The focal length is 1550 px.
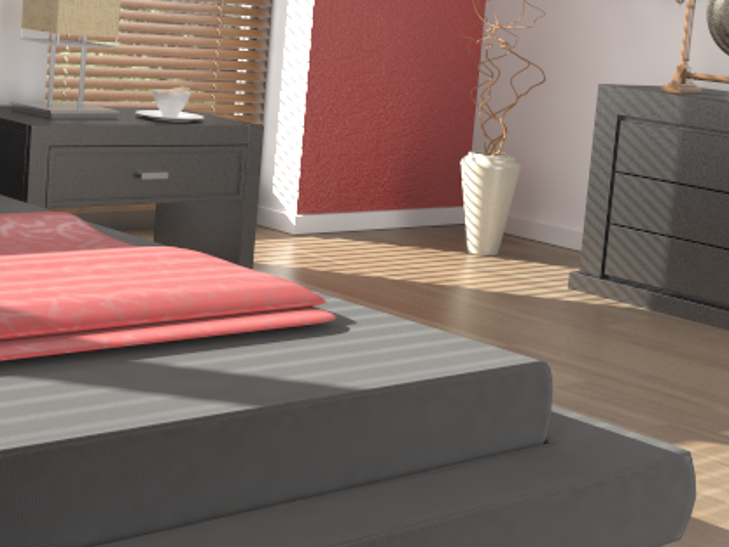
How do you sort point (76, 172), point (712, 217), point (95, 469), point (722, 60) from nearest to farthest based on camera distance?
point (95, 469)
point (76, 172)
point (712, 217)
point (722, 60)

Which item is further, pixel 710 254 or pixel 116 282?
pixel 710 254

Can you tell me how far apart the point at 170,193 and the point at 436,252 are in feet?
3.80

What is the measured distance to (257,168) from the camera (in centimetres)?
423

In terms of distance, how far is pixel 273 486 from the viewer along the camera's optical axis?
195 cm

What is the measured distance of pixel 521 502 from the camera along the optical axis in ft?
6.74

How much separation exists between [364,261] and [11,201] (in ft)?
5.16

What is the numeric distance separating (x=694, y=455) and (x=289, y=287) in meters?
0.96

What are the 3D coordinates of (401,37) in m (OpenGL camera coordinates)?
(0.12, 0.80, -5.23)

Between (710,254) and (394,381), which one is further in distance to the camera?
(710,254)

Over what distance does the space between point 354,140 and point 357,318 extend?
2.77 metres

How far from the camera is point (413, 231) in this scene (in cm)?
533

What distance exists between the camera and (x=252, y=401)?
1955mm

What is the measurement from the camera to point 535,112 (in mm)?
5333

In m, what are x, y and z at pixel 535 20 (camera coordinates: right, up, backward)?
(0.54, 0.80, -4.85)

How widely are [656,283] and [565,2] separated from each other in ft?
4.30

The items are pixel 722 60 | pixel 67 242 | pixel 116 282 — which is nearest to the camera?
pixel 116 282

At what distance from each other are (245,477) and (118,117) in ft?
7.57

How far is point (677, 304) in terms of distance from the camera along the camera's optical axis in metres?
4.24

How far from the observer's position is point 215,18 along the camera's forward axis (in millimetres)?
4935

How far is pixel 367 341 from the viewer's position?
7.60 feet

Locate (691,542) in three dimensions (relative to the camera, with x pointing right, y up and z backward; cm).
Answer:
(52, -43, -247)
